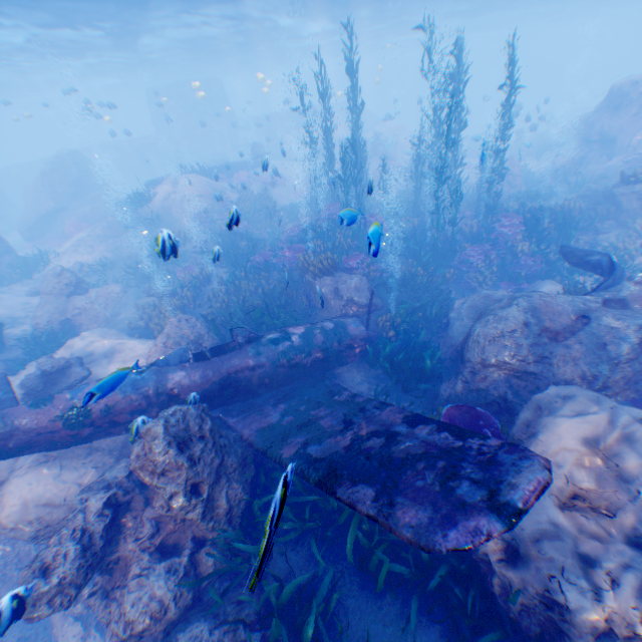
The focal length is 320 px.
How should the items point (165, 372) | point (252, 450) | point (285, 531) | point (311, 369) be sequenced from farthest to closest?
point (311, 369) → point (165, 372) → point (252, 450) → point (285, 531)

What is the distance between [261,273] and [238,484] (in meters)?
9.93

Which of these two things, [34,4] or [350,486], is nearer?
[350,486]

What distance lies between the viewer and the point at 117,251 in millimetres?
18047

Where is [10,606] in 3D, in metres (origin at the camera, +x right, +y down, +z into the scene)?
(-4.10, 3.77, 4.24)

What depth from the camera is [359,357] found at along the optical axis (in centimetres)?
934

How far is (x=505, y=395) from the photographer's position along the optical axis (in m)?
6.75

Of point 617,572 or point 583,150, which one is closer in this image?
point 617,572

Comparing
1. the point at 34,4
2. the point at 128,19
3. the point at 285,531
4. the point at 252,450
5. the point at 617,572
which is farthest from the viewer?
the point at 128,19

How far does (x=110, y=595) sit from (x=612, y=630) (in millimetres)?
6987

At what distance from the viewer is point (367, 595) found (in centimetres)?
481

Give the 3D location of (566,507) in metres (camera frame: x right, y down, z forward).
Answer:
(3.42, 2.60, 4.48)

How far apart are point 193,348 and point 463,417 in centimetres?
724

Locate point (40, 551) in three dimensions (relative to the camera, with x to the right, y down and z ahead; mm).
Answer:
(-4388, 3603, 5023)

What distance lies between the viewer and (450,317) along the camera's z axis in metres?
10.2

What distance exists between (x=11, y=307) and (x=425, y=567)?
60.0 ft

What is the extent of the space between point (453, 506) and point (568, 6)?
62.0m

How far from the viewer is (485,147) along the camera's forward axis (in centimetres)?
1634

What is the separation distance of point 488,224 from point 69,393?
54.0 ft

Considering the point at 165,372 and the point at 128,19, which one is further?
the point at 128,19

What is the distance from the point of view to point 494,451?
3969mm

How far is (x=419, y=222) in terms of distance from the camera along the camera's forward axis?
16.8 metres

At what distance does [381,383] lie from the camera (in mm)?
8477
